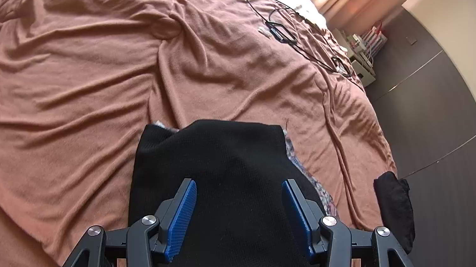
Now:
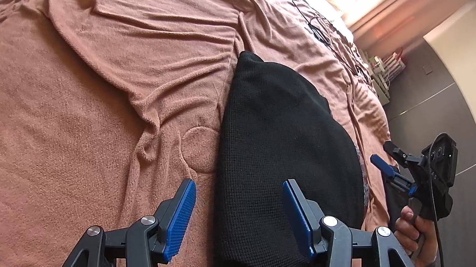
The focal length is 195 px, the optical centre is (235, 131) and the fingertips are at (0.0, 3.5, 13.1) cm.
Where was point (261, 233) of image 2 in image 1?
out of view
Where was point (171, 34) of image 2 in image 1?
[63, 130]
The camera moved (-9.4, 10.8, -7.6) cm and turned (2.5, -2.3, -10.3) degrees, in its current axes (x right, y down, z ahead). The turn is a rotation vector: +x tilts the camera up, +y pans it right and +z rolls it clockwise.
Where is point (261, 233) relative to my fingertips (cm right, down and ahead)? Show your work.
In image 1: out of view, so can't triangulate
Depth ≈ 15.9 cm
Right of the camera ≈ 2.3 cm
Down from the camera ≈ 9.2 cm
From the fingertips = (right, down, depth) - fingertips = (2.3, 9.2, 15.9) - (0.0, 3.5, 13.1) = (2.3, 5.7, 2.8) cm
Between the fingers? no
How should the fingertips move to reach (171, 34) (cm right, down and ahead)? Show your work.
In image 1: (63, 130)
Lens distortion: too large to triangulate
Depth ≈ 23.9 cm
Right of the camera ≈ -9.1 cm
Down from the camera ≈ -13.7 cm
From the fingertips = (right, down, depth) - fingertips = (-9.1, -13.7, 23.9) - (0.0, 3.5, 13.1) = (-9.1, -17.2, 10.8) cm
Between the fingers? no
